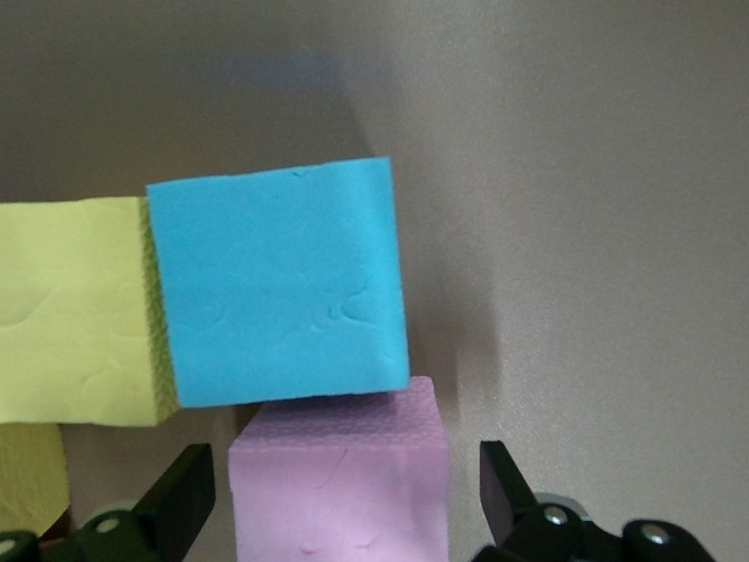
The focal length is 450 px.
Which of the yellow block at 70,309 or the pink block at 341,480 has the larger y coordinate if y increases downward in the image?
the pink block
Which piece, right or left, would the light blue block at 275,281 land in if the picture were sliced top to bottom at a point between the light blue block at 275,281 and the yellow block at 70,309?
right
Rotate the picture 90 degrees clockwise. Does the light blue block at 275,281 end up above or below the yellow block at 70,309?
below
